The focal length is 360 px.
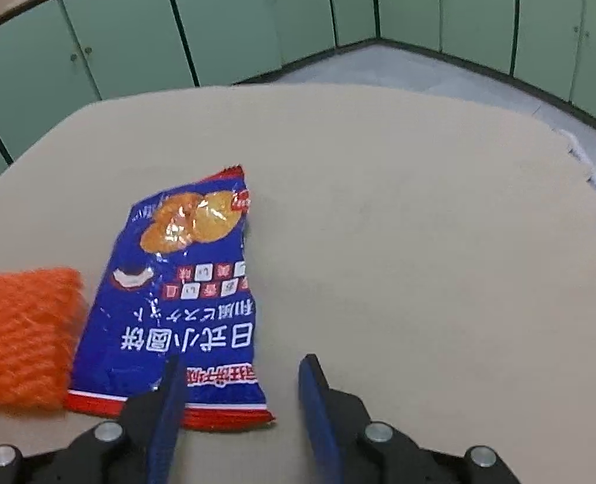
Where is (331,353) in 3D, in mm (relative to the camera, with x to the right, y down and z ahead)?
(13, 41, 130)

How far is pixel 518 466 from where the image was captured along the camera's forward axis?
0.089 meters

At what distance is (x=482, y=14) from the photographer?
4.594 feet

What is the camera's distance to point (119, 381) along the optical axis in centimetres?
12.1

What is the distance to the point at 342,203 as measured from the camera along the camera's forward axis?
188 millimetres

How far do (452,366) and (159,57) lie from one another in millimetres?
1499

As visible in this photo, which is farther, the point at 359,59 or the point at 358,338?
the point at 359,59

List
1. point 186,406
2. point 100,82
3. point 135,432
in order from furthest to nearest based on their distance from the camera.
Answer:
point 100,82 → point 186,406 → point 135,432

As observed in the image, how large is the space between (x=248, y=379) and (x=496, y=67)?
204.7 centimetres

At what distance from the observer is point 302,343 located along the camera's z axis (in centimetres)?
13.4

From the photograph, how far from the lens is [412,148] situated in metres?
0.220

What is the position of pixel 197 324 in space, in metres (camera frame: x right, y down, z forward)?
(-0.041, 0.034, 0.139)

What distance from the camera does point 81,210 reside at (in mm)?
212

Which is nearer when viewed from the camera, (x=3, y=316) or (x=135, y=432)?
(x=135, y=432)

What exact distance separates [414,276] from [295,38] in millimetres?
1795

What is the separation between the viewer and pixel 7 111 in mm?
913

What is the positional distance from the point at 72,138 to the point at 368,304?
33.4 cm

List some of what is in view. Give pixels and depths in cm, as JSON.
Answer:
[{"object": "blue snack bag", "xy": [188, 292], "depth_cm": 15.0}]
